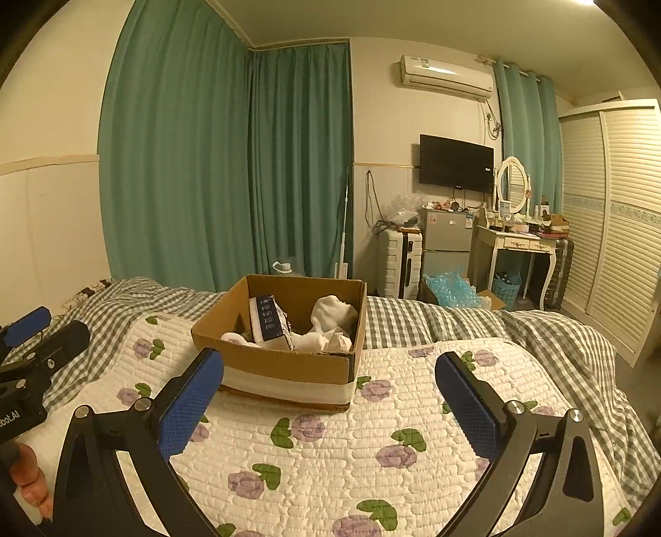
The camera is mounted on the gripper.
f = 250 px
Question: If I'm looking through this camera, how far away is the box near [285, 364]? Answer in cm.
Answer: approx. 28cm

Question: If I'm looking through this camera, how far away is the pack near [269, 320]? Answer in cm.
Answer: approx. 36cm

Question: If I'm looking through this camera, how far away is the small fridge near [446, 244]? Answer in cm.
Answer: approx. 176cm

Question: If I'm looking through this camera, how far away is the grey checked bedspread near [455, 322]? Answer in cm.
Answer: approx. 51cm

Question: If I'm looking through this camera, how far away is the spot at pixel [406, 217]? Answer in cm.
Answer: approx. 179cm

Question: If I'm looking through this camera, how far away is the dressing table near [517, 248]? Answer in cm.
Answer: approx. 165cm

